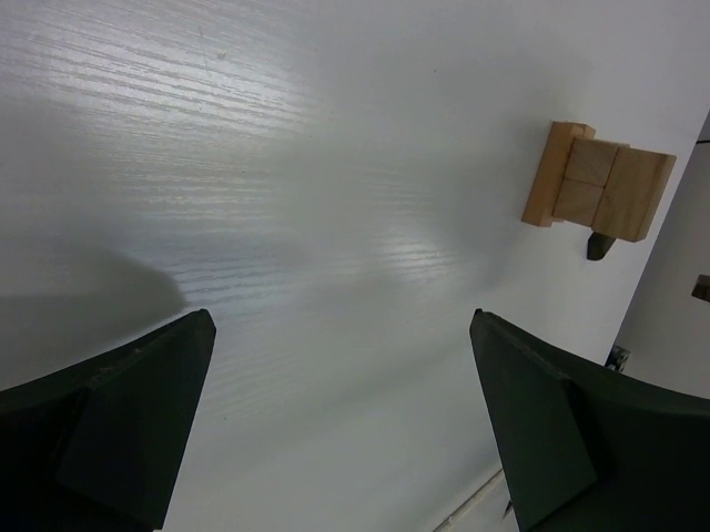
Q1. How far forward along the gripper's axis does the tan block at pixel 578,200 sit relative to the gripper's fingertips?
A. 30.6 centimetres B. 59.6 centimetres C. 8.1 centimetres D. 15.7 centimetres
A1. D

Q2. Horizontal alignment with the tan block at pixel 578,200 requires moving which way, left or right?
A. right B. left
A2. A

